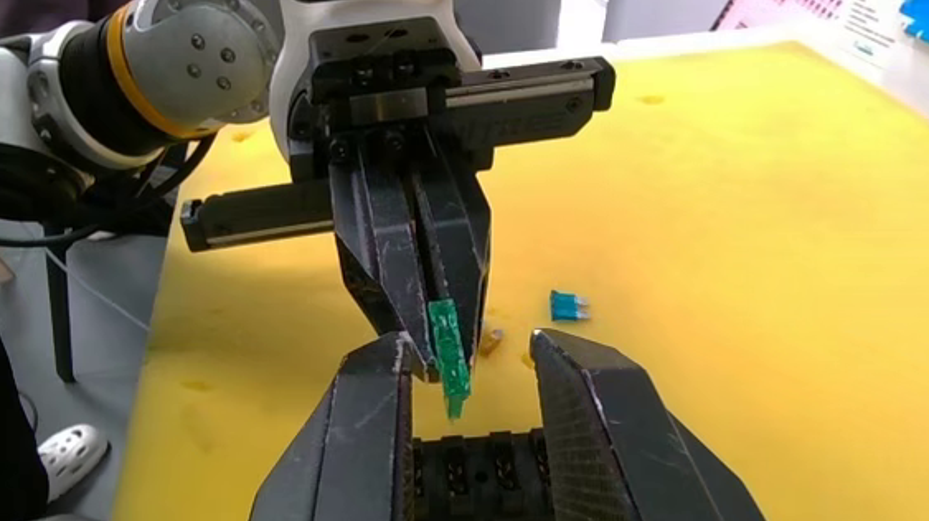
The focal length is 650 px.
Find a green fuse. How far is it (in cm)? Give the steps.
Location: (454, 370)
Edge pixels: (439, 300), (461, 408)
Apparent size = √((461 − 439)² + (408 − 300)²) = 110 px
True size ≈ 1.8 cm
Distance = focal length × true size / apparent size = 650 × 1.8 / 110 = 10.6 cm
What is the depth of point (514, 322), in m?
0.32
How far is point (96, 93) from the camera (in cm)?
26.9
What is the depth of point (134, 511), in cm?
25.2
